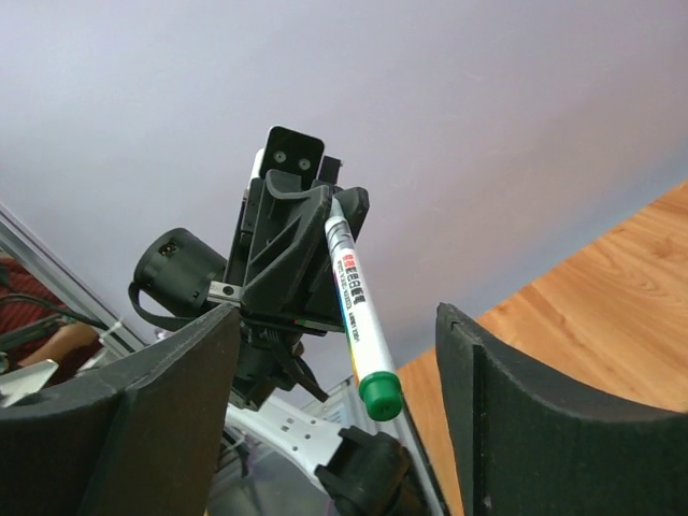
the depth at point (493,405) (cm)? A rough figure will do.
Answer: 8cm or so.
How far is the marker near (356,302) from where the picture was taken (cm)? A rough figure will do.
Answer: Its depth is about 14cm.
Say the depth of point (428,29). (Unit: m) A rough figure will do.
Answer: Roughly 0.63m.
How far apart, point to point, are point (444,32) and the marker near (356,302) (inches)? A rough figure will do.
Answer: Straight line: 24in.
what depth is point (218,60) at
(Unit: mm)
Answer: 614mm from the camera.
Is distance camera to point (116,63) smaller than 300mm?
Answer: nope
